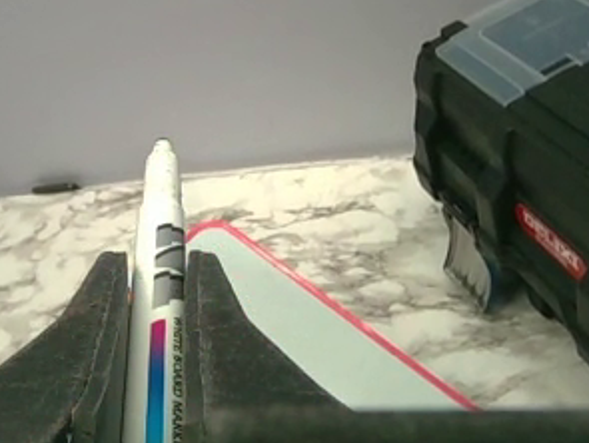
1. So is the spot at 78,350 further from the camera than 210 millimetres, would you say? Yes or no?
No
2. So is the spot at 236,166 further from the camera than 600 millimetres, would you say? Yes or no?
Yes
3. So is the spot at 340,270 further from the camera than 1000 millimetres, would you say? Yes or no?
No
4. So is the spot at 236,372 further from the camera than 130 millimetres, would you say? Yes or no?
No
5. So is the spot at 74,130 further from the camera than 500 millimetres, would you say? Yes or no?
Yes
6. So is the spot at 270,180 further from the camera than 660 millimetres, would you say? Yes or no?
Yes
